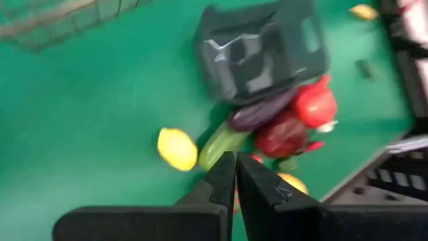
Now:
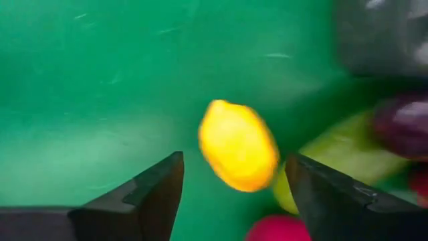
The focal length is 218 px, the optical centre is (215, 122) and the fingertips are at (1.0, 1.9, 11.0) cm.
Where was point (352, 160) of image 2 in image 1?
[227, 140]
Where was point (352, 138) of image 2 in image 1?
[225, 130]
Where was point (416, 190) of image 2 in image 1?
[258, 145]
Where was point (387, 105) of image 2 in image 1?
[231, 115]
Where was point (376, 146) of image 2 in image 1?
[235, 130]
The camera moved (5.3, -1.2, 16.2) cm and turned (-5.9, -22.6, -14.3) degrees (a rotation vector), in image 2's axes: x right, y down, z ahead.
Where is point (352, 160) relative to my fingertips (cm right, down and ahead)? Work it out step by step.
Same point in image 1: (227, 140)
Lens distortion: small, but the point shifts too little to triangulate reliably
Depth ≈ 13.7 cm
Right of the camera = (x - centre x) × depth / focal length = (352 - 215) × 13.7 / 218 = 8.6 cm
Down from the camera = (y - centre y) × depth / focal length = (160 - 122) × 13.7 / 218 = 2.4 cm
From the fingertips = (right, down, depth) - fingertips = (8.6, 2.4, 13.7) - (1.0, 1.9, 11.0) = (7.6, 0.5, 2.7) cm
Is that point where the fingertips would close? no
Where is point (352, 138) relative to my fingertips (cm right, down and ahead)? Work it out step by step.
Same point in image 1: (225, 130)
Lens distortion: small
With the camera's turn undone = (225, 130) rotated by (5.9, 22.6, 14.3) degrees = (317, 121)
Parallax in x = 317 - 352 = -35 px
Pixels from centre = 317 - 215 = 102 px
Depth = (focal length × move right - pixels from centre × move ahead) / parallax = (218 × 5.3 - 102 × 16.2) / (-35) = (1155.4 - 1652.4) / (-35) = -497 / (-35) = 14.2 cm
Right of the camera = (x - centre x) × depth / focal length = (352 - 215) × 14.2 / 218 = 8.9 cm
Down from the camera = (y - centre y) × depth / focal length = (138 - 122) × 14.2 / 218 = 1.0 cm
From the fingertips = (right, down, depth) - fingertips = (8.9, 1.0, 14.2) - (1.0, 1.9, 11.0) = (7.9, -0.9, 3.2) cm
Is that point where the fingertips would close? no
